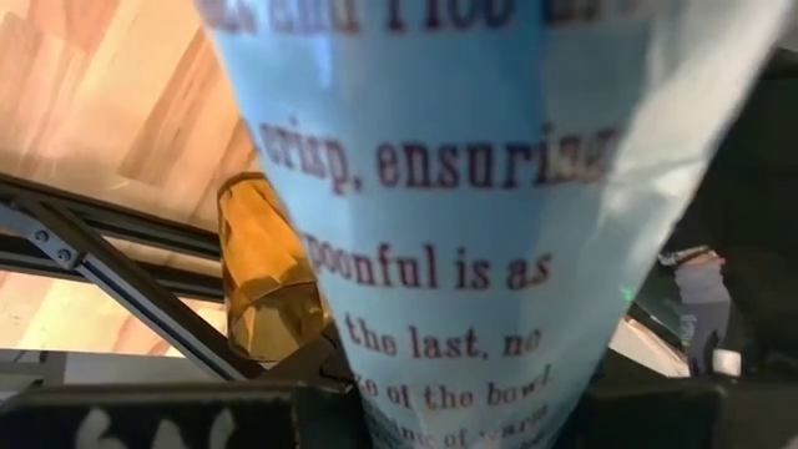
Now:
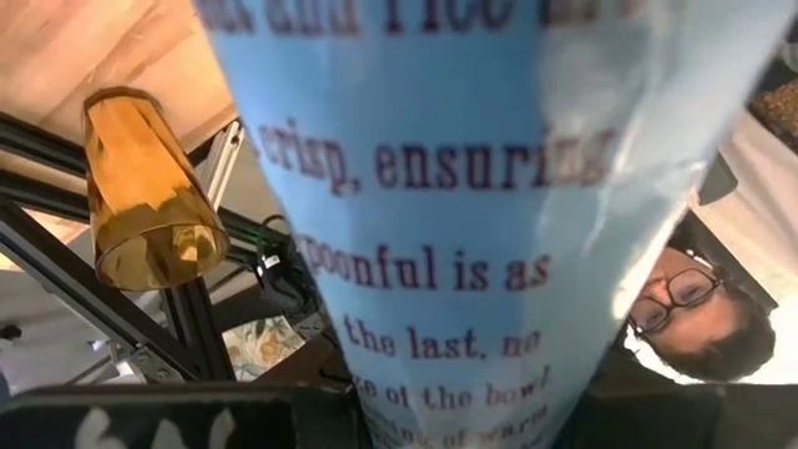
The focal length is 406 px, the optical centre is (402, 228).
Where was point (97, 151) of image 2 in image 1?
[226, 232]
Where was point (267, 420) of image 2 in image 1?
on the gripper
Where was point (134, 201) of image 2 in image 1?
[255, 273]
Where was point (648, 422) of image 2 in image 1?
on the gripper
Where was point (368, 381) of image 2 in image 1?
on the gripper
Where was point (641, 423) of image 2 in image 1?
on the gripper
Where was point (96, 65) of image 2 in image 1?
[219, 160]
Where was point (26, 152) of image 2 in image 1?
[181, 248]
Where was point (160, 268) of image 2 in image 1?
[290, 336]
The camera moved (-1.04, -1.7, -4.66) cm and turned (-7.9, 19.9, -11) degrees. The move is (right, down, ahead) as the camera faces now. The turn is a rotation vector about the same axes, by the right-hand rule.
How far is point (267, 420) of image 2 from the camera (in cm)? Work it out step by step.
In image 1: it moves with the camera, so can't triangulate
Depth ≈ 3.6 cm
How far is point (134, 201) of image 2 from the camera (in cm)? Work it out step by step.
In image 1: (255, 273)
Lens distortion: small
Without the rotation = (255, 273) rotated by (7.9, -19.9, 11) degrees = (63, 169)
Disparity in x = 63 - 134 = -71 px
Pixels from centre = 63 - 402 = -339 px
Depth = (focal length * move right - pixels from centre * move ahead) / disparity = (406 * (-1.04) - (-339) * (-4.66)) / (-71) = (-422.24 - 1579.74) / (-71) = -2001.98 / (-71) = 28.2 cm
